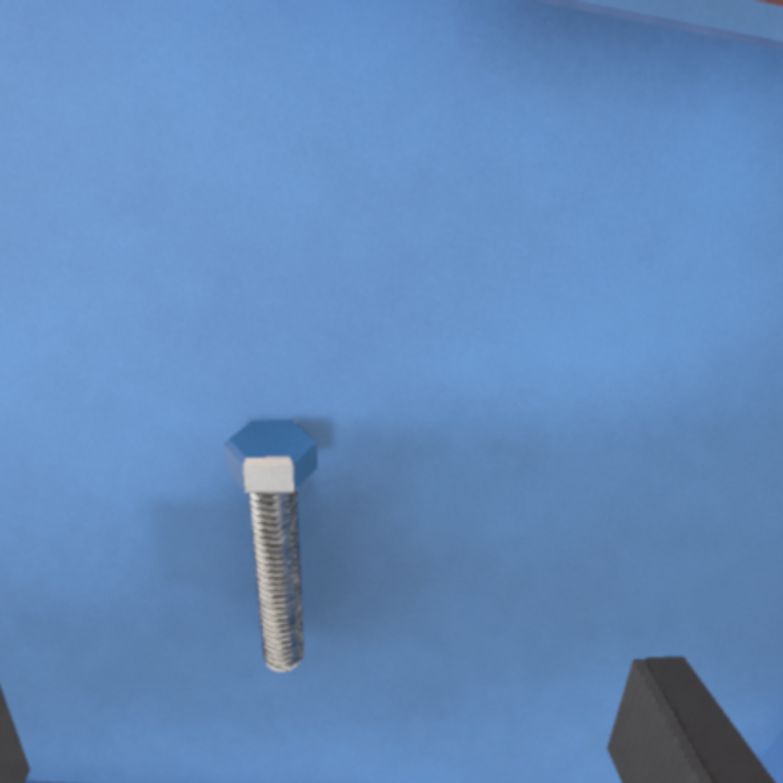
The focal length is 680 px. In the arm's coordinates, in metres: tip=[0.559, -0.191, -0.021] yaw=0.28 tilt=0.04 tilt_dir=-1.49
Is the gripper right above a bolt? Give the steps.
Bolt: pixel (271, 473)
Where the gripper would land: (318, 526)
Offset right in the picture: about -0.008 m
Offset up in the picture: about 0.025 m
Picture right, in the arm's axes = (cos(yaw), sin(yaw)) = (cos(0.28), sin(0.28)) = (0.961, 0.276)
Picture up, in the arm's axes = (-sin(yaw), cos(yaw)) = (-0.276, 0.961)
Move = offset right * picture right + offset up * picture up = -0.008 * (0.961, 0.276) + 0.025 * (-0.276, 0.961) = (-0.015, 0.022) m
New position = tip + move = (0.559, -0.191) + (-0.015, 0.022) = (0.544, -0.169) m
Distance to move = sqrt((-0.015)^2 + 0.022^2) = 0.027 m
Lined up (within 0.02 m)? 0.027 >= 0.02, so no
